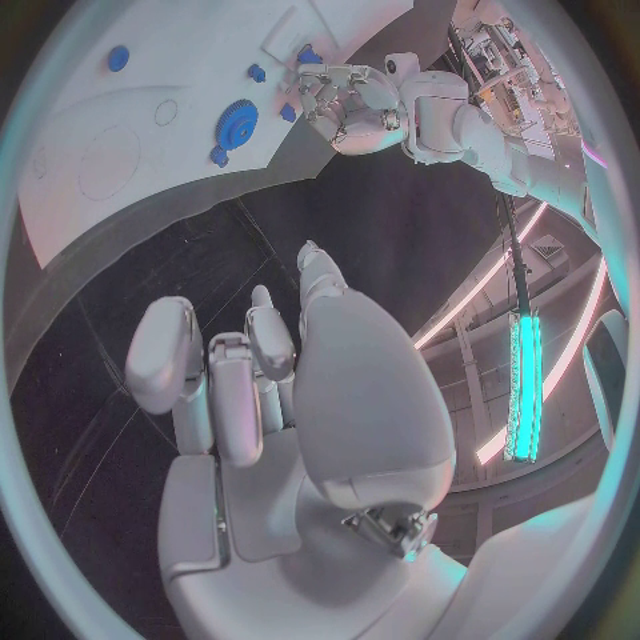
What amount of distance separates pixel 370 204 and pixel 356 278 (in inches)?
13.39

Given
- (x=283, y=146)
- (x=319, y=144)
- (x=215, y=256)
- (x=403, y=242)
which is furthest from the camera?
(x=403, y=242)

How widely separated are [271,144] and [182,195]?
182 mm

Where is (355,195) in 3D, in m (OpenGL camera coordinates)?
(0.206, 0.499, -0.808)

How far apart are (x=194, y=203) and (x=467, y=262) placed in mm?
1483

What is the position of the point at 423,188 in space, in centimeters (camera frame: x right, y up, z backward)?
(59.4, 57.2, -77.5)

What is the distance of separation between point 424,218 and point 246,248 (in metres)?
0.988

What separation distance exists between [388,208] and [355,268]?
0.327 metres

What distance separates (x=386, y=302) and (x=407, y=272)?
7.91 inches

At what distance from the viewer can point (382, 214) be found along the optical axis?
852mm

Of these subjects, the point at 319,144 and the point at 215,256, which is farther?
the point at 215,256

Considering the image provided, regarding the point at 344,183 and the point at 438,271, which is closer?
the point at 344,183

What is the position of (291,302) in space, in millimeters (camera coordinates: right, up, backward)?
(-129, 80, -1008)

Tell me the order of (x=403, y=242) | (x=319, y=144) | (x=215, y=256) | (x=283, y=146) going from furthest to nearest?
(x=403, y=242) > (x=215, y=256) > (x=319, y=144) > (x=283, y=146)

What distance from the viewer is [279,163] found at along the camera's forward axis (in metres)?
0.361

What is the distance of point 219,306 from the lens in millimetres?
723

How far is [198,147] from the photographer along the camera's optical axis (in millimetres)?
153

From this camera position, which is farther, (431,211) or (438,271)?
(438,271)

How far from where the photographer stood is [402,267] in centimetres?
99.1

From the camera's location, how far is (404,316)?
3.751 feet

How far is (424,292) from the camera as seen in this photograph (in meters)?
1.069

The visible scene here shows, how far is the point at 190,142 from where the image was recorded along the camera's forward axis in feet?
0.448

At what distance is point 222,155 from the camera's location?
0.597 ft
